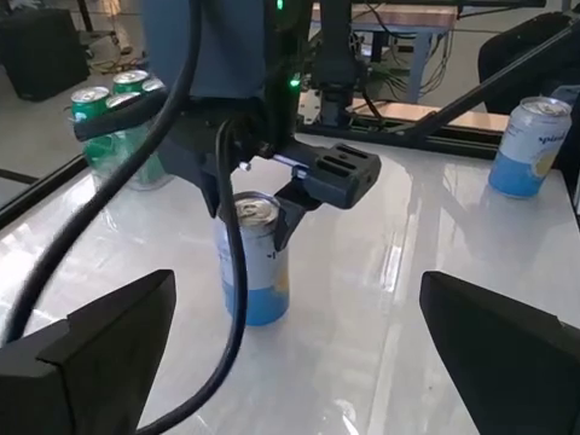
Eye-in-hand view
Input: For this image, determine the depth of point (331, 168).
(A) 0.064 m
(B) 0.101 m
(C) 0.158 m
(D) 0.248 m
Output: (D) 0.248 m
Input: How far does point (509, 388) lie from the point of view of this shot?
(A) 0.076 m
(B) 0.150 m
Output: (A) 0.076 m
Input: Find the real distance, not the image one, between point (392, 404) and point (527, 105).
(A) 0.662 m
(B) 0.402 m
Output: (B) 0.402 m
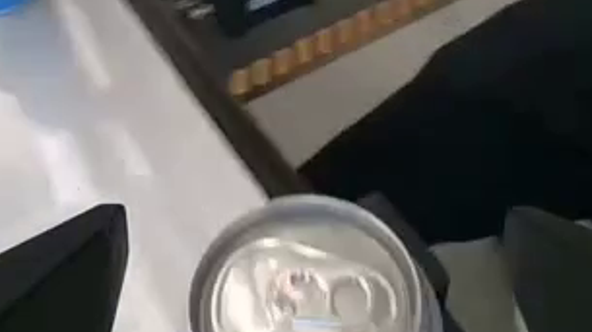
Input: For this image, determine the depth of the silver can near (311, 331).
(A) 0.072 m
(B) 0.141 m
Output: (B) 0.141 m
Input: How far does point (105, 247) lie from the point of view of this shot?
(A) 0.173 m
(B) 0.094 m
Output: (B) 0.094 m
Input: Find the real distance, not the image one, between point (257, 138) and the silver can near (311, 331).
(A) 0.209 m
(B) 0.442 m
Output: (A) 0.209 m
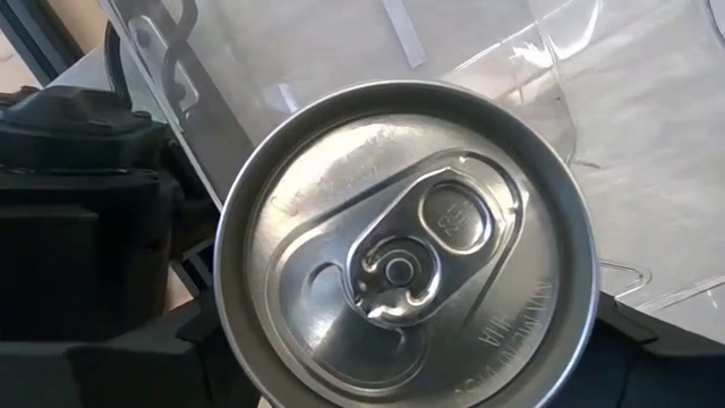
Input: For this image, determine the depth of the silver-topped soda can near (403, 249).
(A) 0.070 m
(B) 0.119 m
Output: (A) 0.070 m
Input: How far does point (218, 146) lie from the point of view of this shot?
(A) 0.319 m
(B) 0.199 m
(C) 0.513 m
Output: (B) 0.199 m
Input: Find the real distance, not the image one, between the silver-topped soda can near (403, 249) and point (80, 45).
(A) 0.621 m
(B) 0.223 m
(C) 0.373 m
Output: (B) 0.223 m
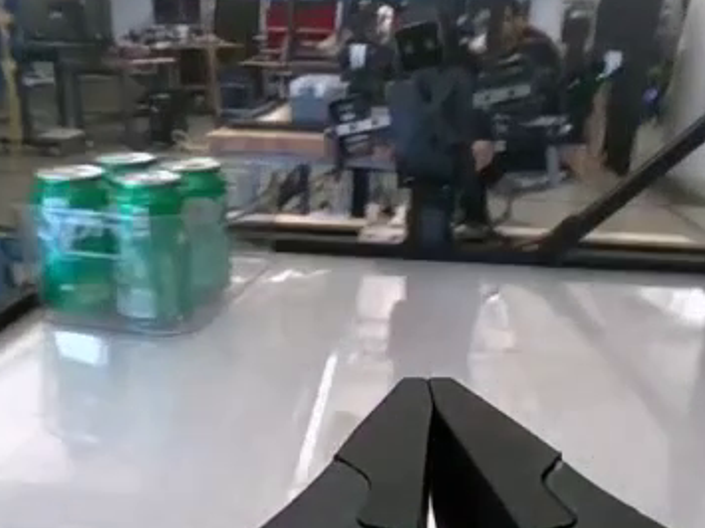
Input: For this image, determine the depth of the green cans near (136, 241).
(A) 0.262 m
(B) 2.129 m
(C) 1.059 m
(D) 0.526 m
Output: (D) 0.526 m
Input: How far does point (42, 199) lie from the point of view of this shot?
(A) 1.002 m
(B) 0.531 m
(C) 0.282 m
(D) 1.889 m
Output: (B) 0.531 m
Input: Find the real distance, not the image one, between point (392, 88) and point (10, 384).
(A) 1.705 m
(B) 3.569 m
(C) 0.389 m
(D) 0.815 m
Output: (C) 0.389 m
